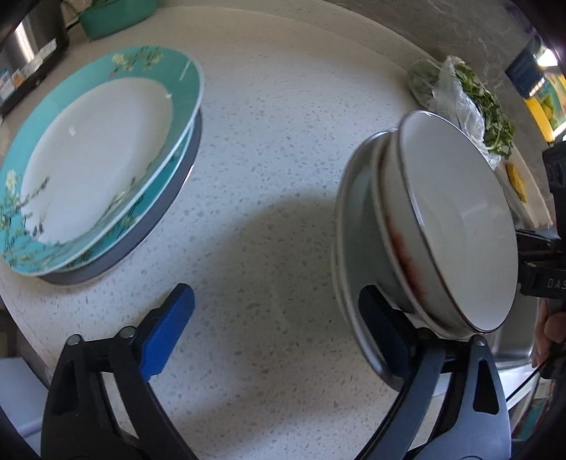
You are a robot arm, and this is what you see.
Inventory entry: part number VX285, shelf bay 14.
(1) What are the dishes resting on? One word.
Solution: Countertop
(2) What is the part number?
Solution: The part number is VX285.
(3) Based on this photo, what's the distance between the speckled counter at column 283, row 149 and pixel column 299, row 107? Tell me briefly.
Solution: Close to 63 mm.
(4) Depth to the speckled counter at column 283, row 149, please. Tell me briefly.
Solution: It's 182 mm away.
(5) Has pixel column 402, row 344 got more than 140 mm of space between it and the camera? Reply YES or NO.
Solution: NO.
(6) What is the true 3D distance from pixel column 244, row 84 to pixel column 267, row 157? Tell me briefly.
Solution: That's roughly 100 mm.
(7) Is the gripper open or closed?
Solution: The gripper is open.
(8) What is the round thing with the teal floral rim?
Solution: It is a plate.
